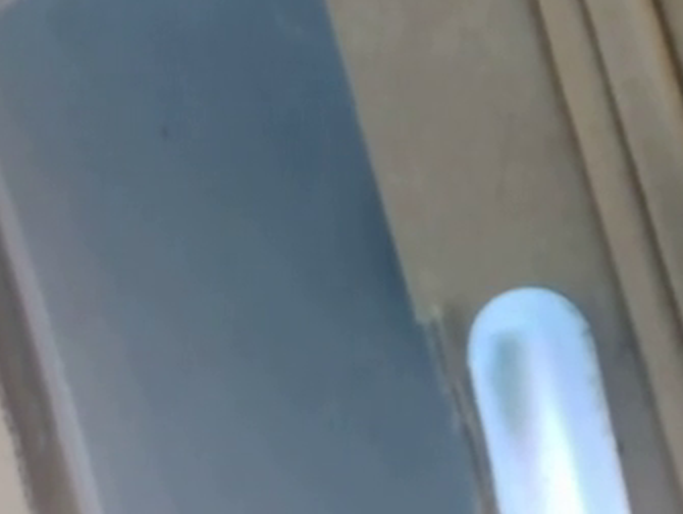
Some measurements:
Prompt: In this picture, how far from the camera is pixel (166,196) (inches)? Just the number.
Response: 7.1

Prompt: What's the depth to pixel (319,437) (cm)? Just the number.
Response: 16.6

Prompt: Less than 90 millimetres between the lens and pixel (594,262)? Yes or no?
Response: no

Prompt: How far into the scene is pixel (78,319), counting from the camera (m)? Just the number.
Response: 0.189

